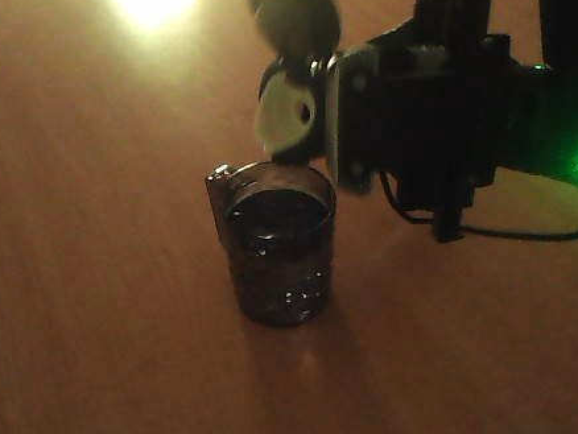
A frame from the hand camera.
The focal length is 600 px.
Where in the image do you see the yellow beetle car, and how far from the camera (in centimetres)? yellow beetle car not visible
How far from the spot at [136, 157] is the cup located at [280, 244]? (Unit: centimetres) 26.7
